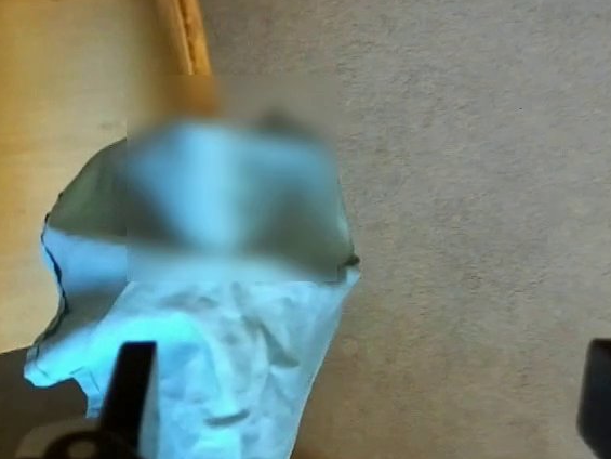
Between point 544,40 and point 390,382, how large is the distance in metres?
0.561

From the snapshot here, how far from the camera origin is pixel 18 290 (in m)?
0.826

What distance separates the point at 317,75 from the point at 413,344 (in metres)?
0.447

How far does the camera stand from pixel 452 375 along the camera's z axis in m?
1.284

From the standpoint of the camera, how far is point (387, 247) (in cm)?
123.9

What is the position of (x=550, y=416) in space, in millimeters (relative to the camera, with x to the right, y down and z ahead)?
(386, 297, 1291)

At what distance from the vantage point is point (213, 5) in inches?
45.67

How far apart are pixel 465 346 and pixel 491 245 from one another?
16.9 centimetres

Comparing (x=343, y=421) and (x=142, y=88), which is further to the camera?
(x=343, y=421)

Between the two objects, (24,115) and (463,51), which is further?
(463,51)

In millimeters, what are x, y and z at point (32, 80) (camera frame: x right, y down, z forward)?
(-275, -150, 785)

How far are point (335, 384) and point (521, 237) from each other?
1.215 feet

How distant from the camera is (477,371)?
4.204 ft

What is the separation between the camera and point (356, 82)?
118.0cm

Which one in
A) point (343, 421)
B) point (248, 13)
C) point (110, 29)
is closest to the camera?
point (110, 29)

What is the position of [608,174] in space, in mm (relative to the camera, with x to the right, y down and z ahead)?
(431, -77, 1197)

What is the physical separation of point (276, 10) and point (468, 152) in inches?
13.69

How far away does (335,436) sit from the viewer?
1319 millimetres

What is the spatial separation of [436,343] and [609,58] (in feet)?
1.574

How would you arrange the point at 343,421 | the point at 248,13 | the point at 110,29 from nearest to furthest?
the point at 110,29 < the point at 248,13 < the point at 343,421

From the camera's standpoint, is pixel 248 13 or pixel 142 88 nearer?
pixel 142 88

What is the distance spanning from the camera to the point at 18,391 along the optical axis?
1.322 metres

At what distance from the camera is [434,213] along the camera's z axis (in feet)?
4.012
